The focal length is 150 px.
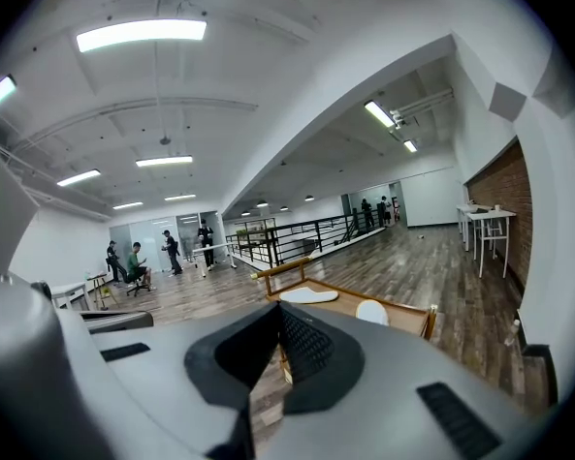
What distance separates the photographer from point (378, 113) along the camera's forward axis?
2.157m

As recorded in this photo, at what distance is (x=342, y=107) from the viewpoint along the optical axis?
122.7 cm

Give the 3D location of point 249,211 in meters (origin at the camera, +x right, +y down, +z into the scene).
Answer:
(-1.534, -0.752, 5.815)

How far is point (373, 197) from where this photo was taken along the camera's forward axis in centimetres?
522.3

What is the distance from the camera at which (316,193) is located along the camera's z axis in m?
5.650

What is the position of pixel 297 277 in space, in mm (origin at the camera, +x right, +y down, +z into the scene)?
(188, 902, 2706)

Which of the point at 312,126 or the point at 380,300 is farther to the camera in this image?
the point at 312,126

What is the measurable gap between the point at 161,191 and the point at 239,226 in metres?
3.889

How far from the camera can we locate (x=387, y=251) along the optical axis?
3.113m

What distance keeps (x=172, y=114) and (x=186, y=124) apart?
44.2 centimetres

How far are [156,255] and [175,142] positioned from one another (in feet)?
15.321

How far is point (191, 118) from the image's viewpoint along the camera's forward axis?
2275 millimetres

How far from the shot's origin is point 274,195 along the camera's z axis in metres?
5.611

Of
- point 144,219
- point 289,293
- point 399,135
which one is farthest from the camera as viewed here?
point 144,219

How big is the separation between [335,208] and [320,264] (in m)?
2.883

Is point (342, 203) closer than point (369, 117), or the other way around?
point (369, 117)

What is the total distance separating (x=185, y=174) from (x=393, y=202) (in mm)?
8063

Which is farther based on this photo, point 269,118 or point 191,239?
point 191,239

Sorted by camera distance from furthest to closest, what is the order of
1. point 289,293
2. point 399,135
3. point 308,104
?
point 399,135
point 308,104
point 289,293

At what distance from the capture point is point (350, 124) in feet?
10.288

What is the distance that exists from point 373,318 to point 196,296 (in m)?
2.902

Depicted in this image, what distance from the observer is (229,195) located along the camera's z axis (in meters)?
5.103

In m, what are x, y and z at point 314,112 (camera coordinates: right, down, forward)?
(0.318, -1.321, 1.392)
